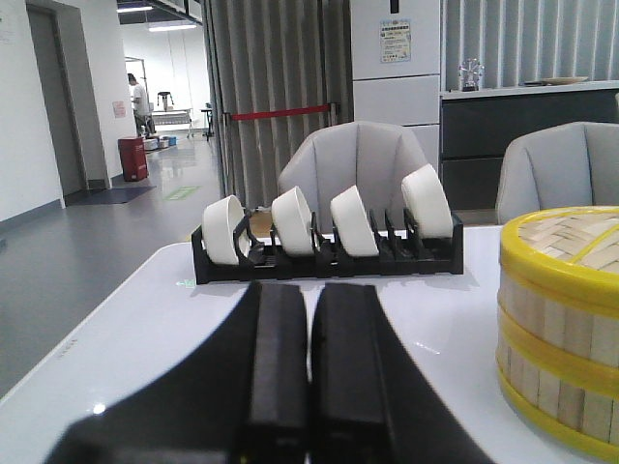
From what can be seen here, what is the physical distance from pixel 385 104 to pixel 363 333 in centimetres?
323.5

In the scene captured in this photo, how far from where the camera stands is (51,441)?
0.412 meters

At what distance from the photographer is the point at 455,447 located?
7.1cm

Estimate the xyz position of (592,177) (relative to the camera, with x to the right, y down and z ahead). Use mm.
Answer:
(630, -74, 1069)

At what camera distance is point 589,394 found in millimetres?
345

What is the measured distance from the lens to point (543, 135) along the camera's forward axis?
1.090 meters

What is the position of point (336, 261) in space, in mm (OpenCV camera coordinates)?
(41, 80, 745)

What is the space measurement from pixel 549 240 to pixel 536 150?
2.495 ft

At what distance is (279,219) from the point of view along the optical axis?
73.4 centimetres

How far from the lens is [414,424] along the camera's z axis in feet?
0.246

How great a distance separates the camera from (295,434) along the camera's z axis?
0.251 ft

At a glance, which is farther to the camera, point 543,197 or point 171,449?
point 543,197

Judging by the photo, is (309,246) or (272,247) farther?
(272,247)

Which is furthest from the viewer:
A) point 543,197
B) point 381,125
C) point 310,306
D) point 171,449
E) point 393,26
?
point 393,26

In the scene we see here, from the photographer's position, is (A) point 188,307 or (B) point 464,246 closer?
(A) point 188,307

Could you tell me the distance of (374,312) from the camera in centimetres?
10.5

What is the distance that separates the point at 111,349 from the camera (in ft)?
1.850

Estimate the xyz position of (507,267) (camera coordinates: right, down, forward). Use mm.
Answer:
(167, 48, 405)

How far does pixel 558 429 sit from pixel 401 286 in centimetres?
32.1

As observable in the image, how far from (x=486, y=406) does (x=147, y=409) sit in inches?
16.37

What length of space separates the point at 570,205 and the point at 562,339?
803 mm

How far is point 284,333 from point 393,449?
3.4cm

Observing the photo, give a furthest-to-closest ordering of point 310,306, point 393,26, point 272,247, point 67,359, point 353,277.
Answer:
point 393,26 → point 272,247 → point 353,277 → point 310,306 → point 67,359
